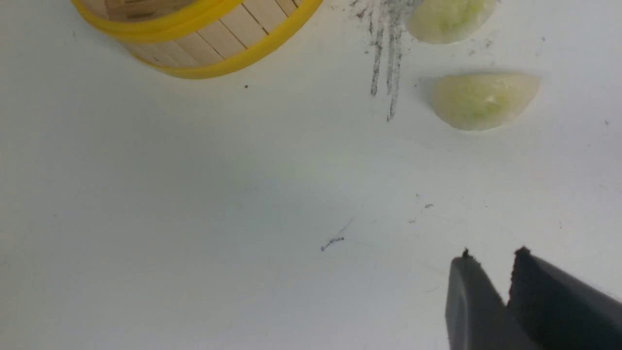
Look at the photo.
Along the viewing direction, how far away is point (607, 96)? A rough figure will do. 22cm.
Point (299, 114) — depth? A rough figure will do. 29cm.
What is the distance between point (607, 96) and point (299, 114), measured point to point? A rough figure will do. 17cm.
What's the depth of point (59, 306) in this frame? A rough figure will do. 33cm.
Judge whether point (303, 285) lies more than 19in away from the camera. No.
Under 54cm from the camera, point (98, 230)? Yes.
